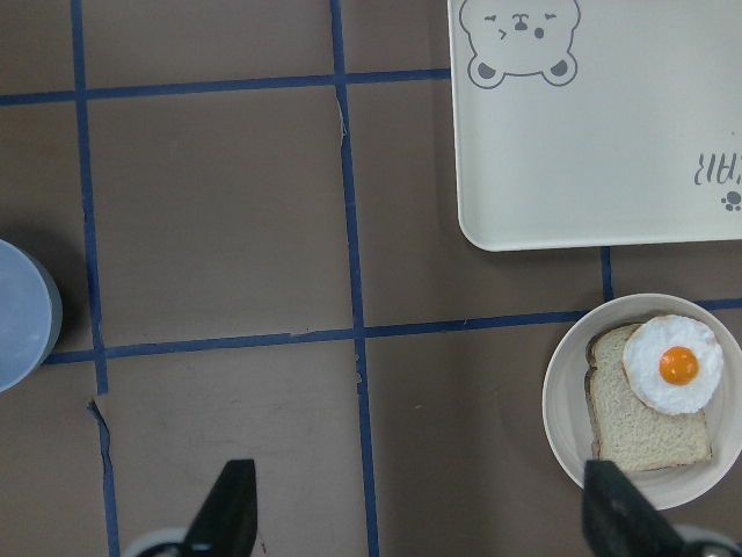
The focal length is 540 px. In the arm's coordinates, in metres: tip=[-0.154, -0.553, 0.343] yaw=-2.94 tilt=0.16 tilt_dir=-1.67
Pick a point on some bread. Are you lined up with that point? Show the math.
Bread: pixel (640, 438)
Where the gripper would land: (373, 357)
Error right in the picture ≈ 0.245 m
Error up in the picture ≈ -0.079 m
Picture right, in the arm's axes = (cos(yaw), sin(yaw)) = (cos(-2.94), sin(-2.94)) = (-0.980, -0.200)
Picture up, in the arm's axes = (-sin(yaw), cos(yaw)) = (0.200, -0.980)
Move = error right · picture right + error up · picture up = 0.245 · (-0.980, -0.200) + (-0.079) · (0.200, -0.980) = (-0.256, 0.028) m
Target = tip + move = (-0.154, -0.553) + (-0.256, 0.028) = (-0.410, -0.525) m
Distance to move = √((-0.256)² + 0.028²) = 0.258 m
Lined up (within 0.02 m)? 0.258 ≥ 0.02, so no
